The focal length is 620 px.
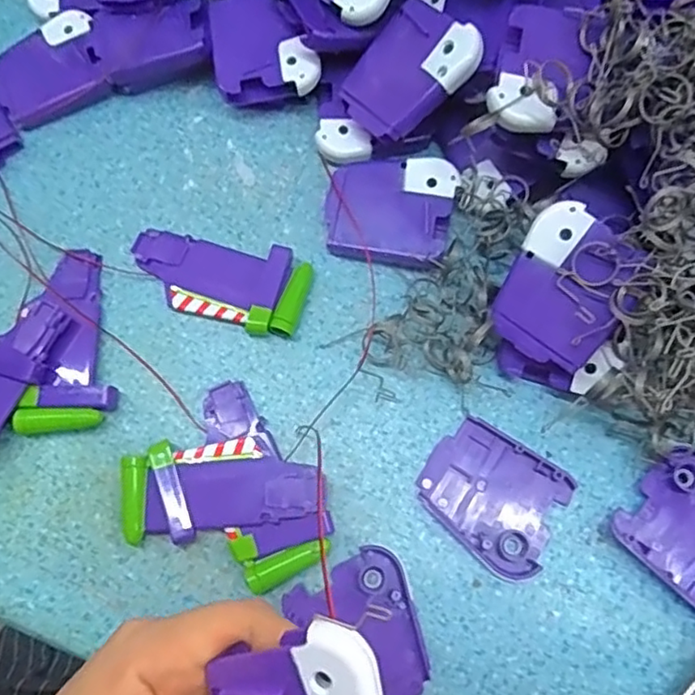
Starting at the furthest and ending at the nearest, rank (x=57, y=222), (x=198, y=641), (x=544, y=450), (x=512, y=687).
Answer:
(x=57, y=222), (x=544, y=450), (x=512, y=687), (x=198, y=641)

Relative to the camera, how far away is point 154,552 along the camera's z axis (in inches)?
10.84

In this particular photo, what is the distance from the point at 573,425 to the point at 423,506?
0.079m

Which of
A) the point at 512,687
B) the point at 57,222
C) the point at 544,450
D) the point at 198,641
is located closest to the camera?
the point at 198,641

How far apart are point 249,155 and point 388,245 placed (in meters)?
0.093

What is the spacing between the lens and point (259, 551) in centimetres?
26.5

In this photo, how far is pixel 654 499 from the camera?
0.888 ft

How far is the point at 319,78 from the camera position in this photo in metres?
0.318

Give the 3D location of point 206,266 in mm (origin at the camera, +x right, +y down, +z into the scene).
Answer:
(-69, -40, 308)

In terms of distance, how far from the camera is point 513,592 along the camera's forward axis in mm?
268

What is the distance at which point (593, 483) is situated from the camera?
0.920ft

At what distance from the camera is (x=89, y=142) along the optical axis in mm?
333

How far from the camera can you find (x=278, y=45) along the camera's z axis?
0.315 meters

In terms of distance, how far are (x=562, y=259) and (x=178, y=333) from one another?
0.180m

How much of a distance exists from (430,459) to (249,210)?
15.5 centimetres

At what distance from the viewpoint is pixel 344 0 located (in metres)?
0.294

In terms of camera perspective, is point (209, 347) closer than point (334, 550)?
No

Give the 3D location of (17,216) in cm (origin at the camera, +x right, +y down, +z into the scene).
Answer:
(-16.9, -6.7, 31.8)

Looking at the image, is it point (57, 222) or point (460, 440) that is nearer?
point (460, 440)

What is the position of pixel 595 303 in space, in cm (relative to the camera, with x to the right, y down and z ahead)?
(10.3, -1.8, 26.0)

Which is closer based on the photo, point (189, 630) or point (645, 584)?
point (189, 630)

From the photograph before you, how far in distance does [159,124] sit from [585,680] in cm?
33.6

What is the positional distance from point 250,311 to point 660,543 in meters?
0.206
